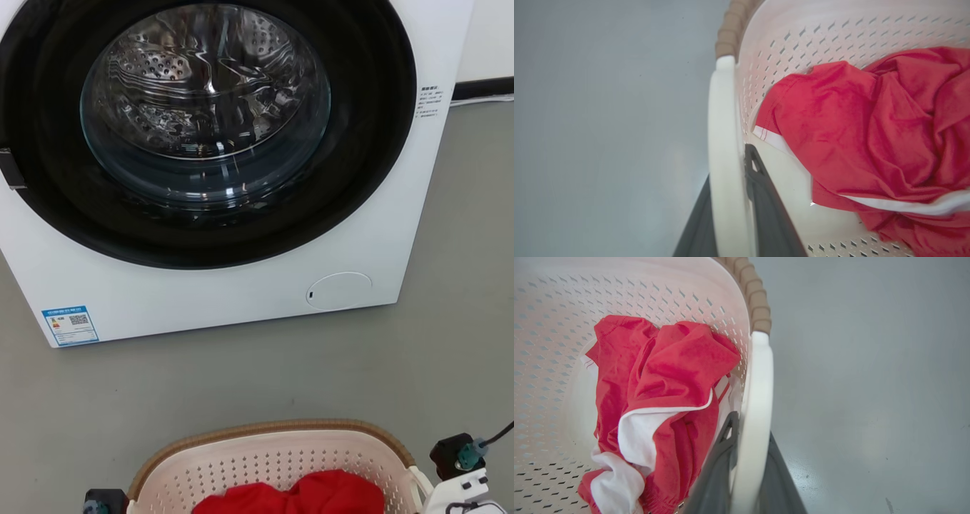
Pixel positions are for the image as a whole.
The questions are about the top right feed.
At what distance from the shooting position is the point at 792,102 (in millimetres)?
178

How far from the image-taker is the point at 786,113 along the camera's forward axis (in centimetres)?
17.9

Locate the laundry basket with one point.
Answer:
[834,32]

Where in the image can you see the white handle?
[724,142]
